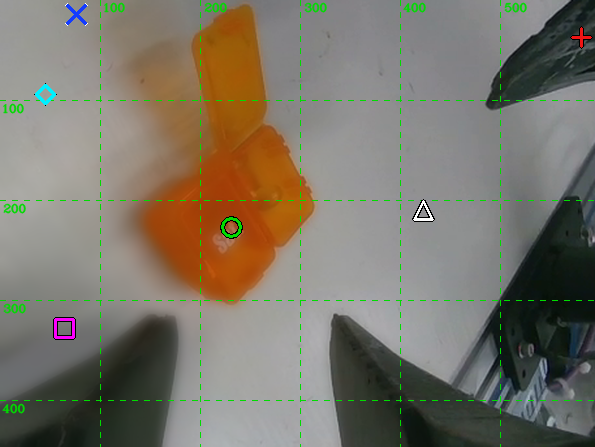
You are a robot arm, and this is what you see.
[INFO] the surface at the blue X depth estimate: 15.7 centimeters
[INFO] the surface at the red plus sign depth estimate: 12.3 centimeters
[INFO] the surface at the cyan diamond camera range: 14.8 centimeters
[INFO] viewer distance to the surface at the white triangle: 30.3 centimeters
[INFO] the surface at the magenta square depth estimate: 14.7 centimeters
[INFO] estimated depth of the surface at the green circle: 16.8 centimeters
